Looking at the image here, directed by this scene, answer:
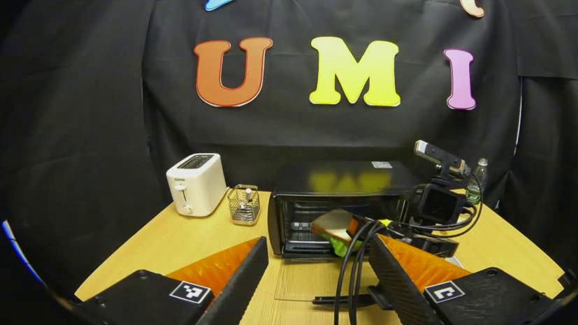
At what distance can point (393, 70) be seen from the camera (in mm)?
672

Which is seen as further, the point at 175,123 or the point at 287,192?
the point at 175,123

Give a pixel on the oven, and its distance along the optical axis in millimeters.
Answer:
(335, 201), 374 millimeters

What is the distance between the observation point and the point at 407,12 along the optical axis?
1.966ft

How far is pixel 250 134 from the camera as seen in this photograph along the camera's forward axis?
0.759m

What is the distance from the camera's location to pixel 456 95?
0.632 metres

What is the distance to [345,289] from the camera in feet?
1.131

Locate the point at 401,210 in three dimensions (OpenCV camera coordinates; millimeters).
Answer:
(214, 111, 385)

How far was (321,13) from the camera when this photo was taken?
0.636m

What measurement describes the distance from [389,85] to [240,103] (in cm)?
53.3

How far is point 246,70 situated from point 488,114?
0.993 metres

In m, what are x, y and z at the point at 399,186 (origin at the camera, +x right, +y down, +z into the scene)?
(0.209, 0.055, 0.387)

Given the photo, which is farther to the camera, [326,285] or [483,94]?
[483,94]

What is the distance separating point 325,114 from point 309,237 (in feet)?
1.516

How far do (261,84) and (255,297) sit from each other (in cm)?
69.8

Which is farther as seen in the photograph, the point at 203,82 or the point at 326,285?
the point at 203,82

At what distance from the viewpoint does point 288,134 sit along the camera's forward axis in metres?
0.749

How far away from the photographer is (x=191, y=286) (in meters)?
0.078

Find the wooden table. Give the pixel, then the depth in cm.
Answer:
[184, 237], 49.0 cm
